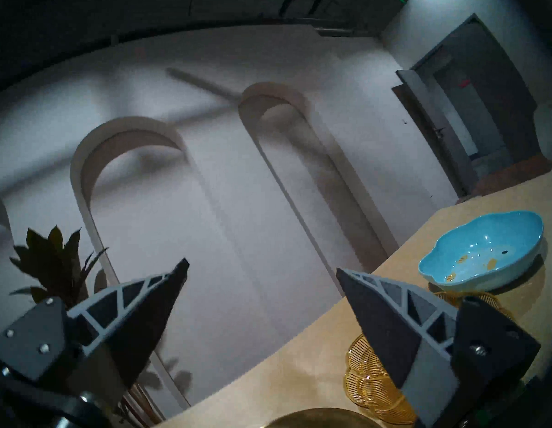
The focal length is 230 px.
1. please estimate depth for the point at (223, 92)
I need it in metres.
1.8 meters
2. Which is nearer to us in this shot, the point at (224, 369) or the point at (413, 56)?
the point at (224, 369)
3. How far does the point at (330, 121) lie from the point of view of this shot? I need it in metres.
2.1 meters
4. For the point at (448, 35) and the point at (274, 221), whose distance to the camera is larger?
the point at (448, 35)
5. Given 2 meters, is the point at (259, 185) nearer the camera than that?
yes
